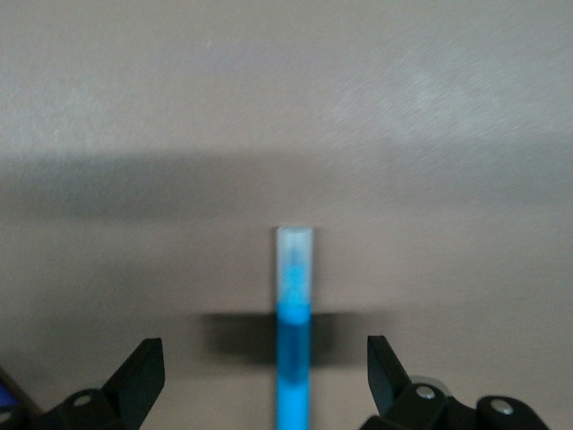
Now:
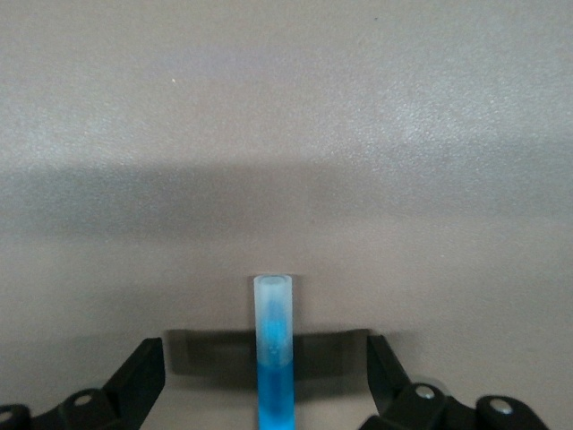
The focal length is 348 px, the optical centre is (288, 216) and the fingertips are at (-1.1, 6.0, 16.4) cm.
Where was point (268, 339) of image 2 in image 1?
[289, 285]
